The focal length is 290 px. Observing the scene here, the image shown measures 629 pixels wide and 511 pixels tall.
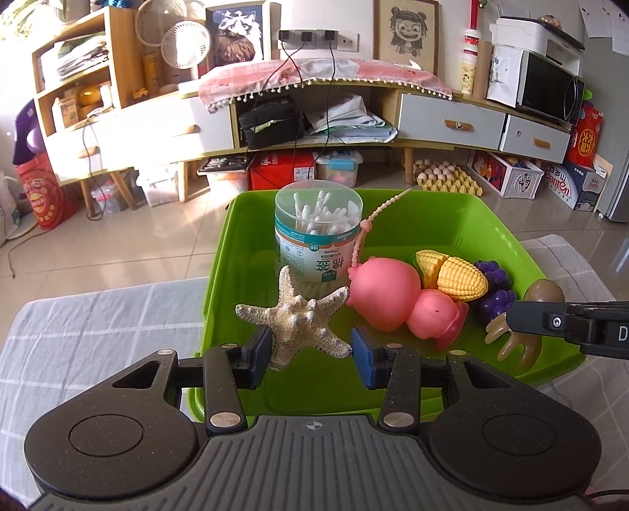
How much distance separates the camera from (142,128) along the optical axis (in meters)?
0.781

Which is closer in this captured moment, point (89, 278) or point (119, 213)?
point (89, 278)

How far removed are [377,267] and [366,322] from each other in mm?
48

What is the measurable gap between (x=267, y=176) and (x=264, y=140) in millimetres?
156

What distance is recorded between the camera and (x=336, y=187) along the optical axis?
0.769ft

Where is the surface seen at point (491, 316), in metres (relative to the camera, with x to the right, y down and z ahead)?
(0.145, 0.042, 0.207)

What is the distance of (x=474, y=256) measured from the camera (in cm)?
28.1

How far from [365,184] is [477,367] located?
1.083 m

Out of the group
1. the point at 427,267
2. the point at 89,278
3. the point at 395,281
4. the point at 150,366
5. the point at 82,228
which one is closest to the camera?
the point at 150,366

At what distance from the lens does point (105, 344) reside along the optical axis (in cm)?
20.8

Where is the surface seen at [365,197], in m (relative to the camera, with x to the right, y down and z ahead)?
(0.048, -0.064, 0.268)

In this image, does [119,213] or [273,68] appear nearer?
[273,68]

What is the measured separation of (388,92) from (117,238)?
3.604 ft

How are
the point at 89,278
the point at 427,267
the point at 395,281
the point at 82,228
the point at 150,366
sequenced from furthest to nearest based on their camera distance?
the point at 82,228 > the point at 89,278 > the point at 427,267 > the point at 395,281 > the point at 150,366

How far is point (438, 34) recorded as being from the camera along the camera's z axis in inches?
34.48

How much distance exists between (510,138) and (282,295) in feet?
4.095

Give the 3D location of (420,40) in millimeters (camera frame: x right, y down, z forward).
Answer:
(442, -934, 895)

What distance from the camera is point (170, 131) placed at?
0.812 metres

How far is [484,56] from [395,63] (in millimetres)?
437

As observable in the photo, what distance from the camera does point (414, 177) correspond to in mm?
1119

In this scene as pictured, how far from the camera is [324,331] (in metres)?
0.160

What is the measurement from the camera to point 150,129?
2.601 ft
